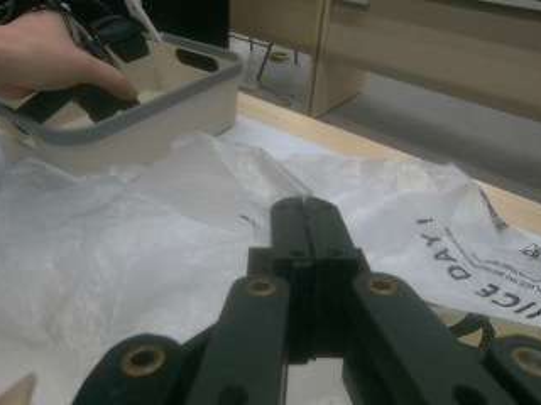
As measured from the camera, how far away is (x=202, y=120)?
44.5 centimetres

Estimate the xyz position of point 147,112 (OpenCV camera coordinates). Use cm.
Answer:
(-12.0, -8.9, 35.9)

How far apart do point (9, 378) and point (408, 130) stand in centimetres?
206.9

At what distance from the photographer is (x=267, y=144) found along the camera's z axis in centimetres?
47.9

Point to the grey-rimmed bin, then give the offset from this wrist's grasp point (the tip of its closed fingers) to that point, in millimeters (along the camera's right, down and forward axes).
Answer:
(164, 110), offset (-117, -102, 266)

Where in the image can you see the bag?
[122, 220]

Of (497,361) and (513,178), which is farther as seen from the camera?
(513,178)

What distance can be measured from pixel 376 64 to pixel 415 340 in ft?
5.87

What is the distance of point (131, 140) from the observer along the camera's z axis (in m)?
0.36

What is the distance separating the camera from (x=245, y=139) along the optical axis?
1.598 feet

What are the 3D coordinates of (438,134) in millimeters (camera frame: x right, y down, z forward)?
(917, -374, 2003)

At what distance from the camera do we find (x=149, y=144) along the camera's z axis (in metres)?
0.39

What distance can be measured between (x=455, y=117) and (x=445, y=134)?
0.815 ft

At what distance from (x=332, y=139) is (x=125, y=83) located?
0.29 meters

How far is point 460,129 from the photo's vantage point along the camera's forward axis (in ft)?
6.77

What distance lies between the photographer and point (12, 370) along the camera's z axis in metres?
0.24

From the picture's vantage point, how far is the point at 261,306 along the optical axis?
0.212 feet

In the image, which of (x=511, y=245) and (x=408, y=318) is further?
(x=511, y=245)

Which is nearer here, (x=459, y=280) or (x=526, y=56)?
(x=459, y=280)
